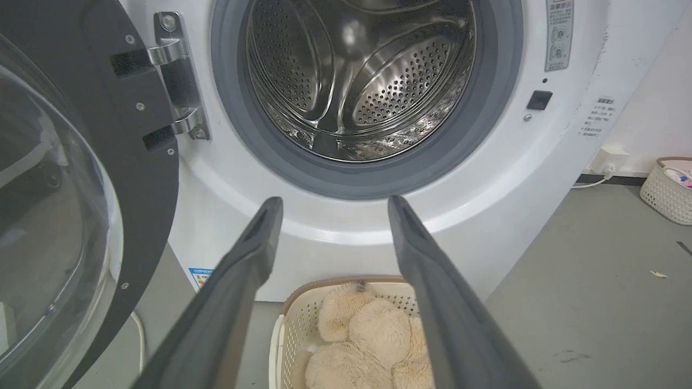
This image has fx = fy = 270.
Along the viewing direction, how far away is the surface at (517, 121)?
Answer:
0.318 meters.
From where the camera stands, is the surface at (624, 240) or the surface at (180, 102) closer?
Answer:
The surface at (180, 102).
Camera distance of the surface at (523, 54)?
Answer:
0.276 meters.
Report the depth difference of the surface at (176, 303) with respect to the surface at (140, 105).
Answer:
0.328 meters.
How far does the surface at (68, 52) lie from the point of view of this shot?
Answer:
0.184 meters.
